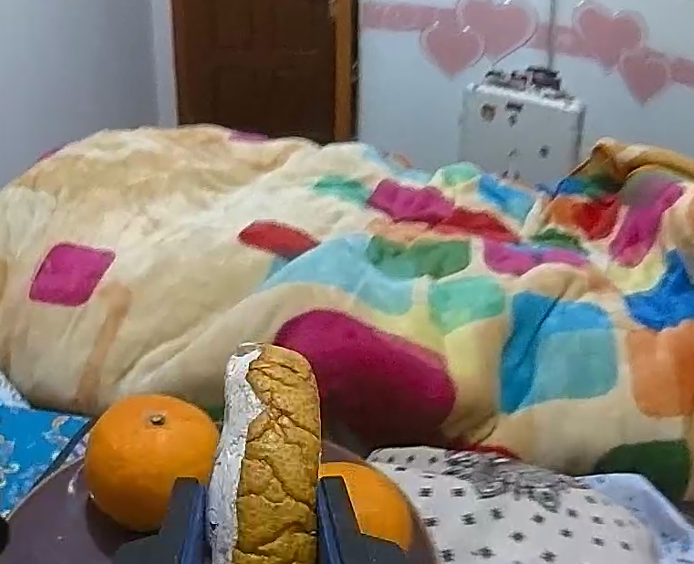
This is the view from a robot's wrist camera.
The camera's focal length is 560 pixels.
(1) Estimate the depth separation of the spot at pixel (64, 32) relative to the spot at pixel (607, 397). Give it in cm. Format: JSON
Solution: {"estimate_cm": 133.9}
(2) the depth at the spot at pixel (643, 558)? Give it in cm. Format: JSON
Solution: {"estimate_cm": 24.2}
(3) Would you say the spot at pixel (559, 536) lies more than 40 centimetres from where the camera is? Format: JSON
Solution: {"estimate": false}
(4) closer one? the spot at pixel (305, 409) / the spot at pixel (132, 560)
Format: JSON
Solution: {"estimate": "spot at pixel (132, 560)"}
